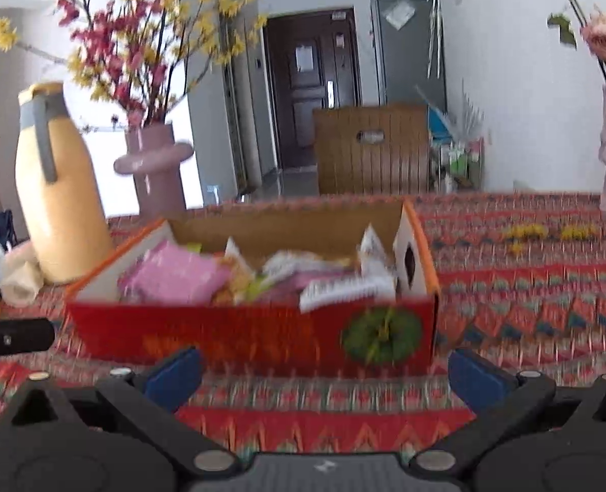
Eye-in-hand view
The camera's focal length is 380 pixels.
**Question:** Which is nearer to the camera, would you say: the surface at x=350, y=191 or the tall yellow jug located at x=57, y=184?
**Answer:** the tall yellow jug located at x=57, y=184

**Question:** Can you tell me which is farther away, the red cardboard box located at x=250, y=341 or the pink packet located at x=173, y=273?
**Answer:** the pink packet

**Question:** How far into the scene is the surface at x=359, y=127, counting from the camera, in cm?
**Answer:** 122.5cm

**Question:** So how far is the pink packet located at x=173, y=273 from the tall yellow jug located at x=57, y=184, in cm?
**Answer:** 30.3cm

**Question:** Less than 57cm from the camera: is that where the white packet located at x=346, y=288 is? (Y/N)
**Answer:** Y

